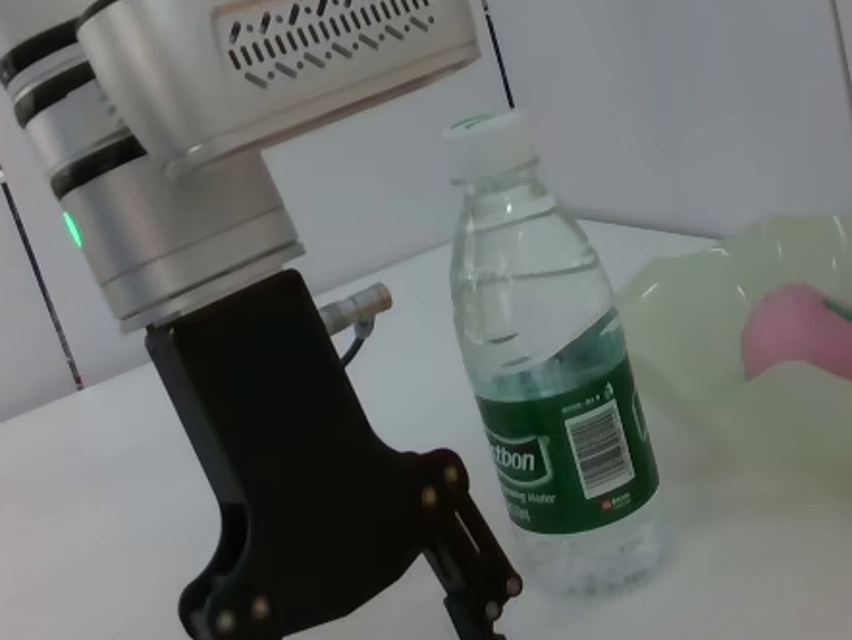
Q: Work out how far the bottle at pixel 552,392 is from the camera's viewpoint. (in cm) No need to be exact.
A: 41cm or so.
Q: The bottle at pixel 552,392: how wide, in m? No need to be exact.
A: It's about 0.06m across.
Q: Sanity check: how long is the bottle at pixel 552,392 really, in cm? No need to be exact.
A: I make the bottle at pixel 552,392 about 18cm.
